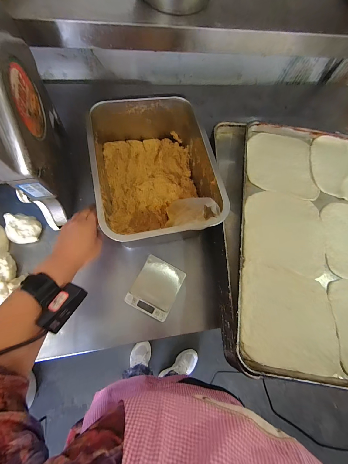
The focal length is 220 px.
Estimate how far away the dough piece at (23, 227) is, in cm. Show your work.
Endpoints: (4, 228), (42, 228)
True span ≈ 9.0 cm
Span in the image = 42 - 4 = 38 px
Depth = focal length × true span / span in the image = 220 × 9.0 / 38 = 52.1 cm
